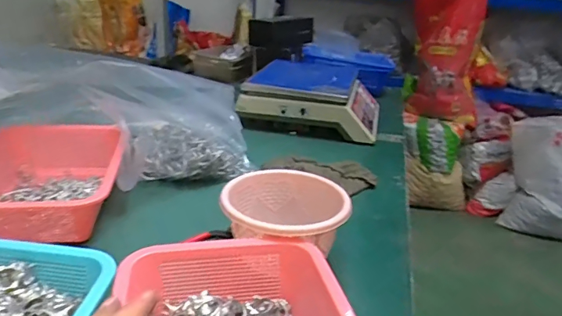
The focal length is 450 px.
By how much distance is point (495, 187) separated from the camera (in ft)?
7.789

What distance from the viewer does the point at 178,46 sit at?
8.865 feet

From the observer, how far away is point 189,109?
2.799ft

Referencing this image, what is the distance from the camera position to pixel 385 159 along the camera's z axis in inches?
33.70

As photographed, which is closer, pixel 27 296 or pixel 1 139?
pixel 27 296

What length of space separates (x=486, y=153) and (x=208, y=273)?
2.194 meters

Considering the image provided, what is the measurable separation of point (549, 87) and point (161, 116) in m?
1.882

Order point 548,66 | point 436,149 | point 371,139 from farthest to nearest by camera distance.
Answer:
point 436,149 > point 548,66 > point 371,139

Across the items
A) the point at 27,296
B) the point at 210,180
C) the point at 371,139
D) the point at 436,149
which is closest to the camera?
the point at 27,296

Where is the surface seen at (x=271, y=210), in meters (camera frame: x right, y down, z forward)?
(-0.012, 0.070, 0.611)

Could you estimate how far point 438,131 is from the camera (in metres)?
2.115

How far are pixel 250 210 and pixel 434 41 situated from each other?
174.9 centimetres

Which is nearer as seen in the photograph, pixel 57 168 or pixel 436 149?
pixel 57 168

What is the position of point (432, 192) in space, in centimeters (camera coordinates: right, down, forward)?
(79.1, 18.2, 235.9)

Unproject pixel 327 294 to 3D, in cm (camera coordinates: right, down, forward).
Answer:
(4.2, 12.2, 40.5)

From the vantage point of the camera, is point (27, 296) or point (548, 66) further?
point (548, 66)

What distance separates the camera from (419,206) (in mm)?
2438

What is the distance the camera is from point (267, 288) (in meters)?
0.476

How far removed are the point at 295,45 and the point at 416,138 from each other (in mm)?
1097

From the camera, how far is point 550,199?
2.122 m

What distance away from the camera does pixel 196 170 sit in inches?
28.46

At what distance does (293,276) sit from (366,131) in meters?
0.568

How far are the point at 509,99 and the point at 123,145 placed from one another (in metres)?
2.196
